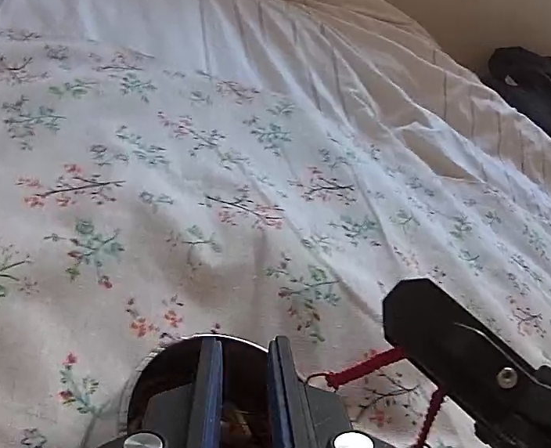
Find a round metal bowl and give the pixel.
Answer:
(156,383)

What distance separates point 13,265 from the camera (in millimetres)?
195

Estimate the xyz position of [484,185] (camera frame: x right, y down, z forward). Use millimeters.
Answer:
(272, -50, 585)

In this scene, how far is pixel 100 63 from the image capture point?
38.9cm

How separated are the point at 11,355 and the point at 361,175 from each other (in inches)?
13.16

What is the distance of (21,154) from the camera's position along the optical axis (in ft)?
0.872

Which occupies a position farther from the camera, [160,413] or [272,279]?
[272,279]

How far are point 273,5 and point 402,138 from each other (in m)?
0.284

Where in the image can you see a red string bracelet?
(356,371)

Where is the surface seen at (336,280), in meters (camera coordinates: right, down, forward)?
(0.038, 0.034, 0.296)

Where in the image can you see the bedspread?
(8, 191)

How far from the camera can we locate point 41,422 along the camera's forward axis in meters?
0.163

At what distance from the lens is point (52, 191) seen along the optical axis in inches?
9.95

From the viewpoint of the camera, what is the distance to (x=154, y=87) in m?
0.397

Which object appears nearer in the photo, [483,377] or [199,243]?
[483,377]

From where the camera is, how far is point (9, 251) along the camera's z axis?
199 mm

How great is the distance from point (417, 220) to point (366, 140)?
154 mm

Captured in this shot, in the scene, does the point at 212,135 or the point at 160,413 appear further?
the point at 212,135

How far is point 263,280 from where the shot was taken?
0.277 metres
